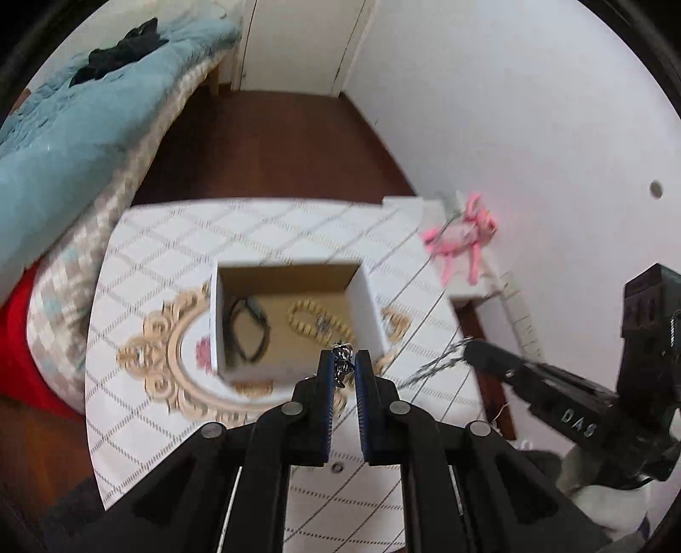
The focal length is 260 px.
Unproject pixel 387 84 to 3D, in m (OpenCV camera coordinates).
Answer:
(0.281, -1.264, 1.225)

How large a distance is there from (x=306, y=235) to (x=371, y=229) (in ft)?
0.399

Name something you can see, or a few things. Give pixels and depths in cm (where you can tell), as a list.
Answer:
- white diamond-pattern cloth (264, 238): 37.9 cm
- gold ornate motif (170, 362): 25.4 cm
- open white box (362, 294): 31.9 cm
- blue blanket (77, 128)
- black cord (249, 332)
- pink plush toy (464, 238): 81.4 cm

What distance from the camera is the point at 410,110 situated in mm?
1094

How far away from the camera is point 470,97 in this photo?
2.424ft

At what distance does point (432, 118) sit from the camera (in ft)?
3.187

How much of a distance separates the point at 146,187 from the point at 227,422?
1.140m

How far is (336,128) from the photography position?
1507mm

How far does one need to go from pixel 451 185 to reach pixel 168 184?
1228 mm

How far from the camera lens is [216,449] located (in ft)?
0.180

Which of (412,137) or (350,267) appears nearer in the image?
(350,267)

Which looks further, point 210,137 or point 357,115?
point 357,115

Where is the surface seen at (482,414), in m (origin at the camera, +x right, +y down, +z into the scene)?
(0.222, 0.197, 0.335)

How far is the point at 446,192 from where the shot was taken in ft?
3.280

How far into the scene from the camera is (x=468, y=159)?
0.845 metres

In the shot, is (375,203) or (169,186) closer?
(169,186)

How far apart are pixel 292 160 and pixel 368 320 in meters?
1.155

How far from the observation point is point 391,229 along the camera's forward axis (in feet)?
1.534
